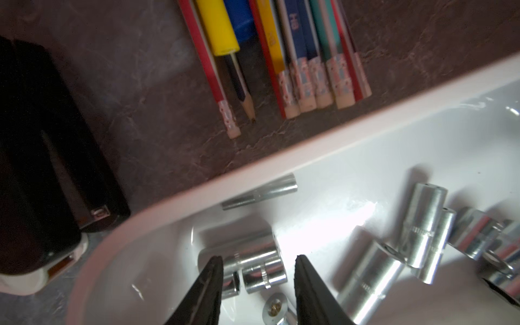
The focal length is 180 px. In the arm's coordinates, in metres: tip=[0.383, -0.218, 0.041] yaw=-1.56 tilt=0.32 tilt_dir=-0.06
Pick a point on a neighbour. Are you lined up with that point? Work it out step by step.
Neighbour: at (253, 256)
Where the gripper would land: (257, 250)
Gap right in the picture ≈ -0.002 m
Gap up in the picture ≈ -0.003 m
Picture right, in the arm's axes = (cos(yaw), sin(yaw)) = (cos(-1.56), sin(-1.56)) = (0.011, -1.000)
Picture up, in the arm's axes = (-sin(yaw), cos(yaw)) = (1.000, 0.011)
Move = gap right * picture right + gap up * picture up = -0.002 * (0.011, -1.000) + (-0.003) * (1.000, 0.011) = (-0.003, 0.002) m
New position = tip + move = (0.383, -0.218) + (-0.003, 0.002) = (0.380, -0.216) m
Length of the move = sqrt((-0.003)^2 + 0.002^2) = 0.004 m
Lined up (within 0.02 m)? 0.004 < 0.02, so yes
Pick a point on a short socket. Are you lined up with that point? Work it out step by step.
Short socket: at (264, 277)
Where the gripper would land: (257, 250)
Gap right in the picture ≈ 0.005 m
Gap up in the picture ≈ -0.016 m
Picture right, in the arm's axes = (cos(yaw), sin(yaw)) = (cos(-1.56), sin(-1.56)) = (0.011, -1.000)
Picture up, in the arm's axes = (-sin(yaw), cos(yaw)) = (1.000, 0.011)
Move = gap right * picture right + gap up * picture up = 0.005 * (0.011, -1.000) + (-0.016) * (1.000, 0.011) = (-0.016, -0.005) m
New position = tip + move = (0.383, -0.218) + (-0.016, -0.005) = (0.367, -0.223) m
Length of the move = sqrt((-0.016)^2 + (-0.005)^2) = 0.017 m
Lined up (within 0.02 m)? 0.017 < 0.02, so yes
